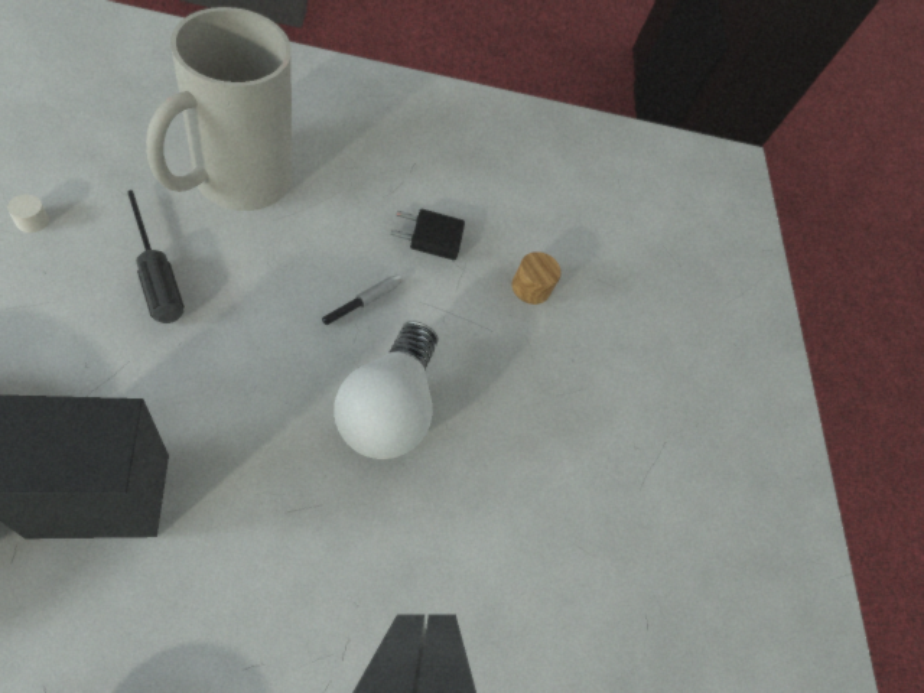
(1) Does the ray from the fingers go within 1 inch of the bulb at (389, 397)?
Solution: Nope.
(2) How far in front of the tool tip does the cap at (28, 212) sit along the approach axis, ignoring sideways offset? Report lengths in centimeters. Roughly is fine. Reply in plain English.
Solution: Depth-wise, along the approach, the cap at (28, 212) lies in front of the fingers by 32 centimeters.
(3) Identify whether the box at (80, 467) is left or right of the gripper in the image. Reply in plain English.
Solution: The lateral correction needed for the box at (80, 467) is to the left.
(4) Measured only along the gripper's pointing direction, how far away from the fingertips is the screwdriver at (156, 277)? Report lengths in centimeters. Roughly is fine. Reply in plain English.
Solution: Looking down the gripper's axis, the fingertips are behind the screwdriver at (156, 277) by 31 centimeters.
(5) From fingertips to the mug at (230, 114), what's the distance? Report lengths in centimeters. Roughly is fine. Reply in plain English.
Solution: Measured at the fingertips, my distance to the mug at (230, 114) is 37 centimeters.
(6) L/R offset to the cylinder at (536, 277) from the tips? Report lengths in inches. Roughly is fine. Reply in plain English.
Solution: Compared with the fingertips, the cylinder at (536, 277) sits off to the side by 2 inches right.
